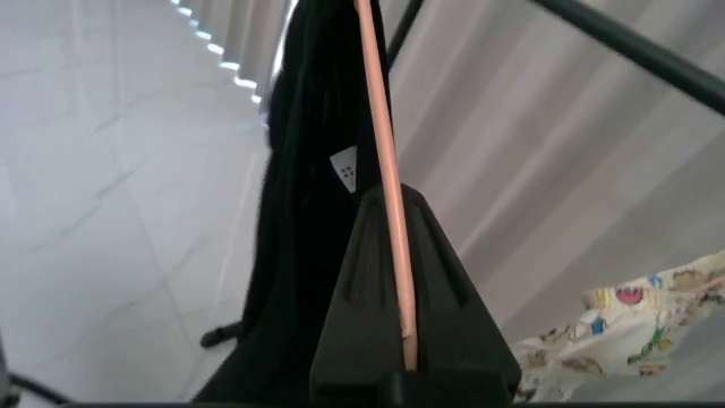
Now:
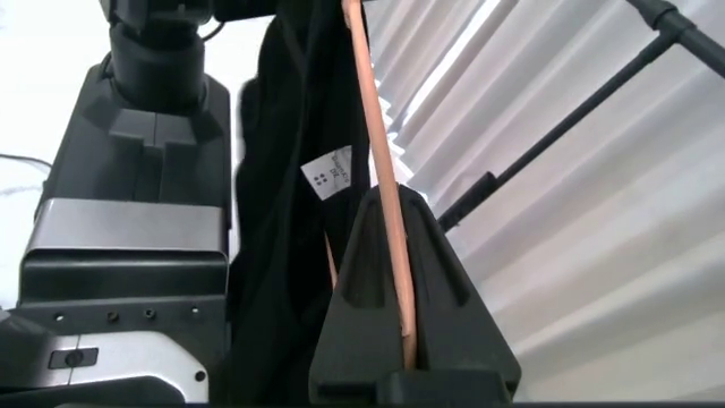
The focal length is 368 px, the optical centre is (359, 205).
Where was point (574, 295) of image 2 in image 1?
[470, 209]
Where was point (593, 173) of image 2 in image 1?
[449, 94]
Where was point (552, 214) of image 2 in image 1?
[429, 143]
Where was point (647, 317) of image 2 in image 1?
[529, 207]
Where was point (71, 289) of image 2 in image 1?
out of view
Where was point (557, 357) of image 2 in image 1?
[474, 268]
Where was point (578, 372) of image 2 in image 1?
[493, 274]
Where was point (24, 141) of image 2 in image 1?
out of view
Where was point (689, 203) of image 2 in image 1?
[530, 96]
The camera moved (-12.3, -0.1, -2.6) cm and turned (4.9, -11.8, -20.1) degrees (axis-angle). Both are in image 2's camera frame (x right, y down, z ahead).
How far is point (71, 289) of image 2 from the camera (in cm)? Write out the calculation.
In image 1: out of view, so can't triangulate
Depth by eye ≈ 29.0 cm
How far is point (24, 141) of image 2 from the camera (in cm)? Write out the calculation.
In image 1: out of view, so can't triangulate
Depth by eye ≈ 101.4 cm
